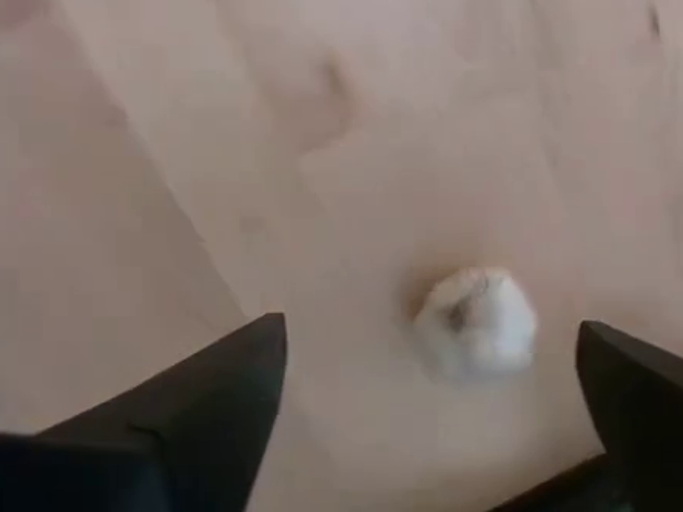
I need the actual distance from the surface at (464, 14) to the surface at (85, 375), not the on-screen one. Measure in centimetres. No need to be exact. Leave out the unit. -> 22
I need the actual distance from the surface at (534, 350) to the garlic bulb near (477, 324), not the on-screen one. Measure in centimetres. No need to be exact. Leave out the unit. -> 7
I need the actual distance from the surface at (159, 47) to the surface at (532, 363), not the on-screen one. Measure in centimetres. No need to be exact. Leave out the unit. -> 22
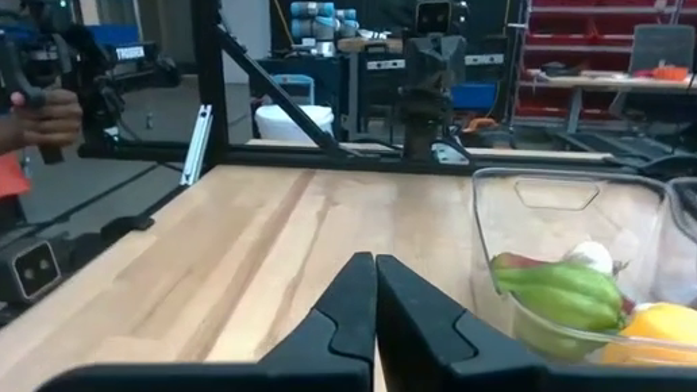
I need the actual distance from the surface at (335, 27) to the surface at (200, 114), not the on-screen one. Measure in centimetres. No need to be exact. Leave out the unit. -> 246
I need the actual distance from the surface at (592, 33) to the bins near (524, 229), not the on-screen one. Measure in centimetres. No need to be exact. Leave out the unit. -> 375
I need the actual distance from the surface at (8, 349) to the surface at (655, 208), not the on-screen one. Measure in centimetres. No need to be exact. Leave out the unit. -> 58
